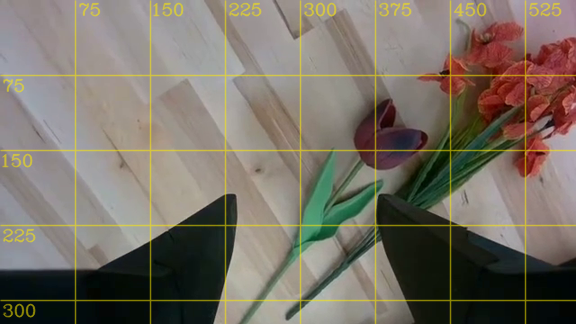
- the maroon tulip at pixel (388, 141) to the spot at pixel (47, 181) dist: 29.8 cm.
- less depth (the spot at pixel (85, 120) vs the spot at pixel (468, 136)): The spot at pixel (468, 136).
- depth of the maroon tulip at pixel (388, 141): 20.7 cm.
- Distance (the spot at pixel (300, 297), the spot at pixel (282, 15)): 24.9 cm.
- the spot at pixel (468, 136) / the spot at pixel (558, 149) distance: 8.6 cm.
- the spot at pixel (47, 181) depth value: 26.4 cm.
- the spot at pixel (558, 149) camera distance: 22.9 cm.
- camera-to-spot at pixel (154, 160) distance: 25.3 cm.
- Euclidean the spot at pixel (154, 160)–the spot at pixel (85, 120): 6.7 cm.
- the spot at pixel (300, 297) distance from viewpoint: 28.0 cm.
